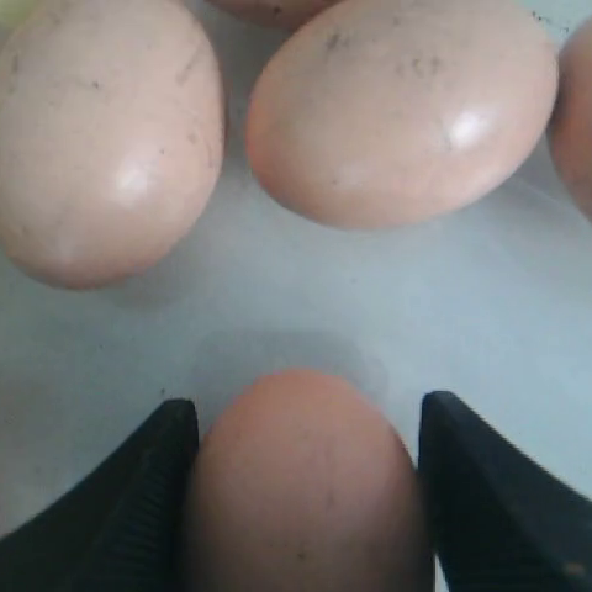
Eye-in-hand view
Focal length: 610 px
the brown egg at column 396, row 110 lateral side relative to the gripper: Right.
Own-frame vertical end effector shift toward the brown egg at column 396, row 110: Up.
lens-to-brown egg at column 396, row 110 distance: 9.5 centimeters.
